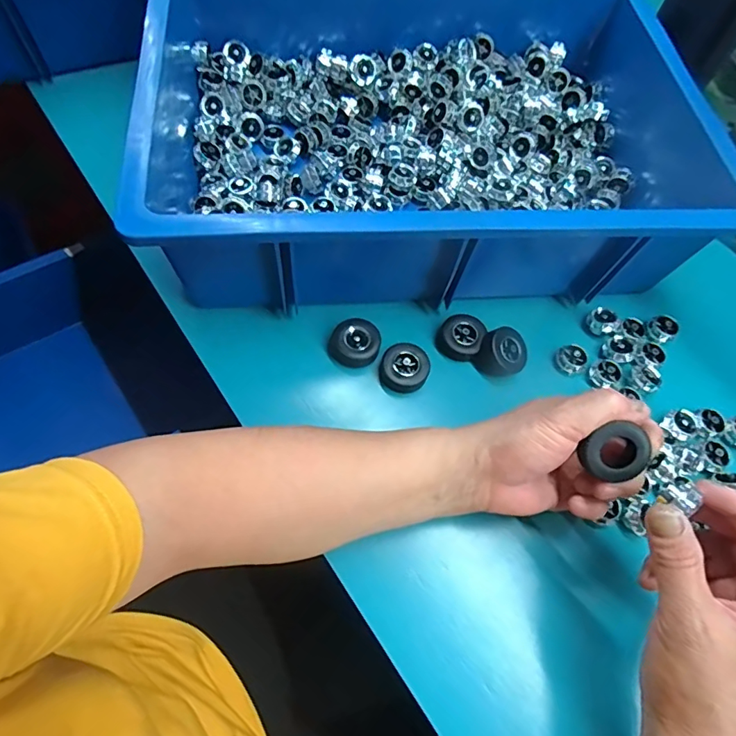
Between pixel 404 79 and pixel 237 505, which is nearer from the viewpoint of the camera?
pixel 237 505

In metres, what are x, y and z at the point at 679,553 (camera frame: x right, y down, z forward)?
(0.156, 0.093, 0.239)

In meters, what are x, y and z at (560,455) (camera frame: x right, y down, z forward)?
(0.114, 0.051, 0.281)

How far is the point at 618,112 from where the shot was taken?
492 mm

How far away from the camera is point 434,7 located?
18.73 inches

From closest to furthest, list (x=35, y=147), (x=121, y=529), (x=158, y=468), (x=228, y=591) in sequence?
(x=121, y=529) < (x=158, y=468) < (x=228, y=591) < (x=35, y=147)

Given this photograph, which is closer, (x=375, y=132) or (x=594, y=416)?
(x=594, y=416)

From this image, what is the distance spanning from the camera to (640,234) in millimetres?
335

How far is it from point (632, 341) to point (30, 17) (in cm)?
63.3

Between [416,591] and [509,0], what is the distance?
55.7 cm

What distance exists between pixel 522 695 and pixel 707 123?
454mm

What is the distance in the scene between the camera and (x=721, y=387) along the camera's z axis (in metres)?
0.485

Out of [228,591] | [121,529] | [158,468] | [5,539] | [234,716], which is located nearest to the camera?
[5,539]

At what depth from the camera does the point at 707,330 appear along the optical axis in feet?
1.617

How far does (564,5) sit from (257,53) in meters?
0.316

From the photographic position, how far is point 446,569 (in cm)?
32.0

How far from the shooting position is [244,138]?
1.444 feet

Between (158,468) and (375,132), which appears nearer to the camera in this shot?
(158,468)

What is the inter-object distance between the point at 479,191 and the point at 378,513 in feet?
0.984

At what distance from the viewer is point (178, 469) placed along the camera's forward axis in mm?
266

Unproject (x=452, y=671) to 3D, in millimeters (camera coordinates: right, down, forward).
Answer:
(53, 192, 301)

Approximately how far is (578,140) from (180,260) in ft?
1.336

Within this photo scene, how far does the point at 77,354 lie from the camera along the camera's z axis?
66.3cm
